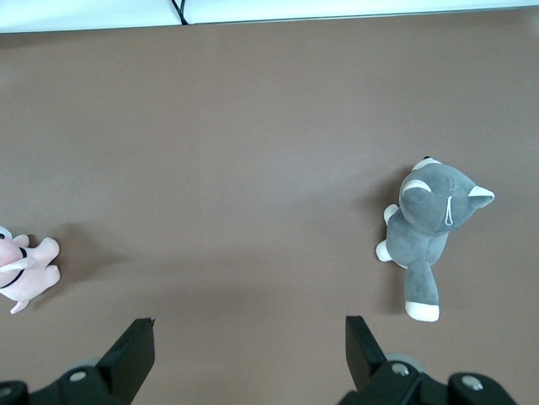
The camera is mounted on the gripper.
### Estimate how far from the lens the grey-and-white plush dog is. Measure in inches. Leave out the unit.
19.5

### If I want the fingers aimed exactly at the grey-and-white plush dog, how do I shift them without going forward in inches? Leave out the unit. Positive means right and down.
(10.6, -1.1)

